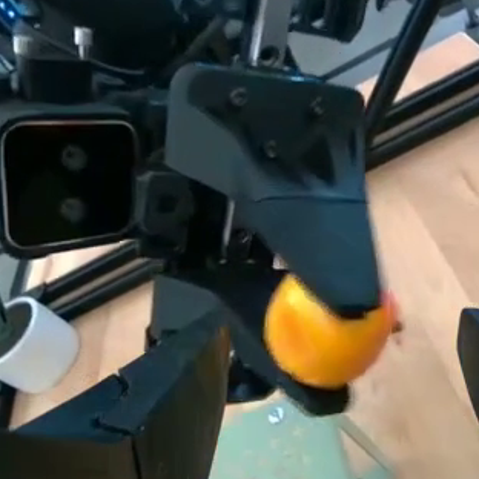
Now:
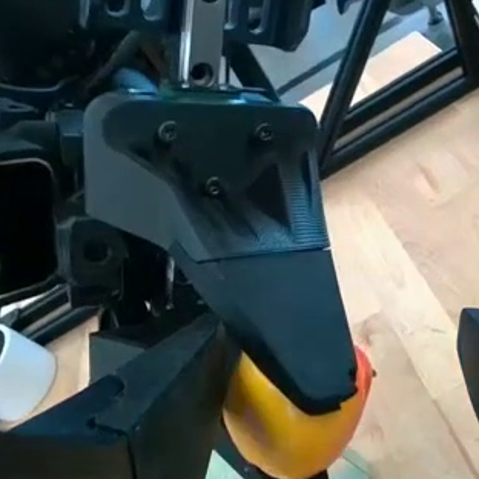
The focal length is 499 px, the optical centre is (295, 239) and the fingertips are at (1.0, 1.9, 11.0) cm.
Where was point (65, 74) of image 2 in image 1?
[148, 61]
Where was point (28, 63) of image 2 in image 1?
[121, 47]
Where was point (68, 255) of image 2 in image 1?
[144, 205]
